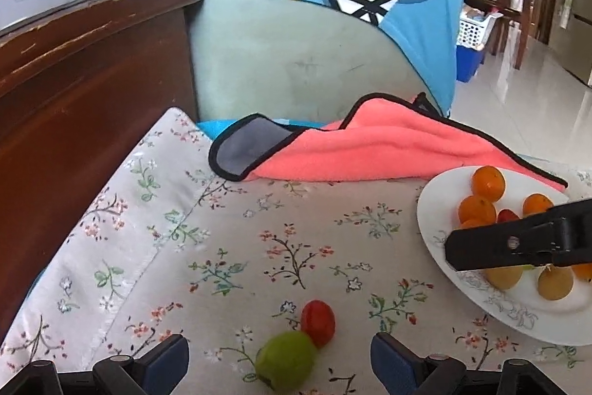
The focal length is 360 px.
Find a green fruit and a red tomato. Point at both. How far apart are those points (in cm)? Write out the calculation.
Green fruit: at (285, 360), depth ≈ 17.6 cm
Red tomato: at (318, 318), depth ≈ 20.1 cm
Offset across the image ≈ 2.5 cm
Depth offset = 20.1 − 17.6 = 2.5 cm
Straight-line distance = √(offset across the image² + depth offset²) = √(2.5² + 2.5²) = 3.5 cm
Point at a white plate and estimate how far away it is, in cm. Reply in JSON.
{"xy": [588, 316], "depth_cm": 19.4}
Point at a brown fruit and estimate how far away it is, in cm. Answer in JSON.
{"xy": [555, 281], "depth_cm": 20.4}
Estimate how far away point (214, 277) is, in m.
0.242
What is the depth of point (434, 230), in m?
0.256
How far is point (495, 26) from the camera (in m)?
1.936
